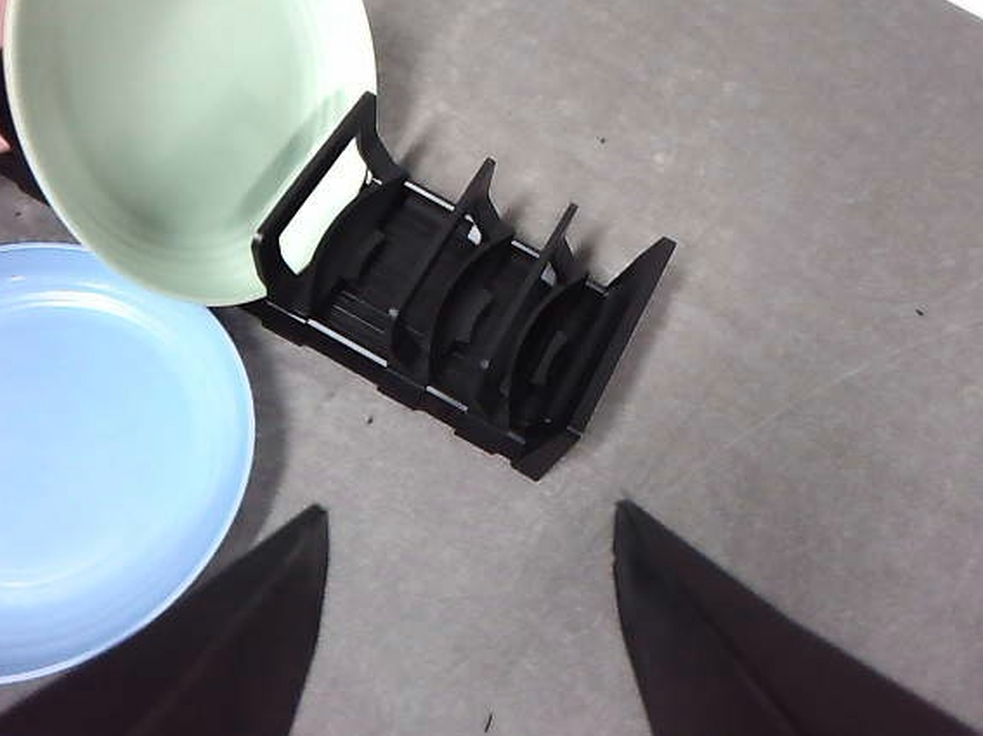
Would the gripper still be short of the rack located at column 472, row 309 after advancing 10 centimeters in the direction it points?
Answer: yes
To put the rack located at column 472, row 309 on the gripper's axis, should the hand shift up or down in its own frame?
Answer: down
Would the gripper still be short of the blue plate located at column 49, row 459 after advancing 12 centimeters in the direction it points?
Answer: yes
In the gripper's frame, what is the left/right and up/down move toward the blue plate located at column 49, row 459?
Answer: left by 19.9 centimeters, down by 11.4 centimeters
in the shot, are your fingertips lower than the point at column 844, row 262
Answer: yes
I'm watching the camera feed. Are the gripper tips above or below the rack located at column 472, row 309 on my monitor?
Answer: below
